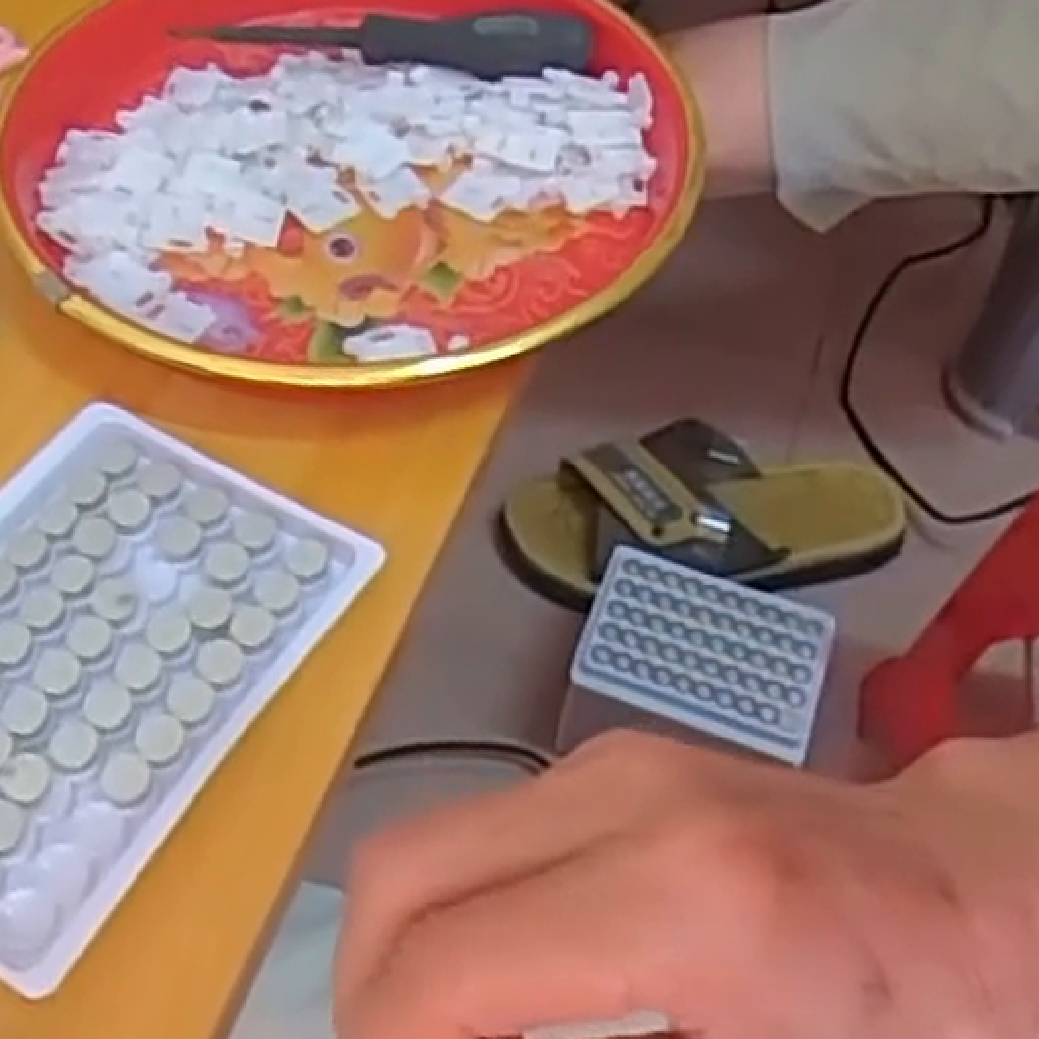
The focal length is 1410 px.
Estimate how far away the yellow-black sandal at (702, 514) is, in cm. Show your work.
Edge pixels: (496, 533), (897, 491)
True size ≈ 26.6 cm
Size in pixels = sqrt((897 - 496)^2 + (533 - 491)^2) = 403 px
Depth = focal length * true size / size in pixels = 1410 * 26.6 / 403 = 93.1 cm
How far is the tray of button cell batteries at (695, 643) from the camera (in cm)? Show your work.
Edge pixels: (574, 649), (819, 709)
True size ≈ 14.0 cm
Size in pixels = sqrt((819 - 574)^2 + (709 - 649)^2) = 252 px
Depth = focal length * true size / size in pixels = 1410 * 14.0 / 252 = 78.3 cm
